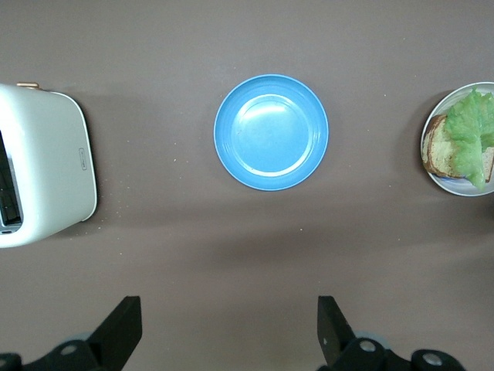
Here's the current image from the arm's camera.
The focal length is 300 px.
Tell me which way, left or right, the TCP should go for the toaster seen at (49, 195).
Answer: left
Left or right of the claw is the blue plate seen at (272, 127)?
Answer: right
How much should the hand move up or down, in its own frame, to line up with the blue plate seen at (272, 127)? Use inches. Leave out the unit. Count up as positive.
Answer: 5.4
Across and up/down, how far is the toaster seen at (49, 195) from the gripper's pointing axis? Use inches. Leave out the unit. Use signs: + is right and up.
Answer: (-10.7, 1.2)
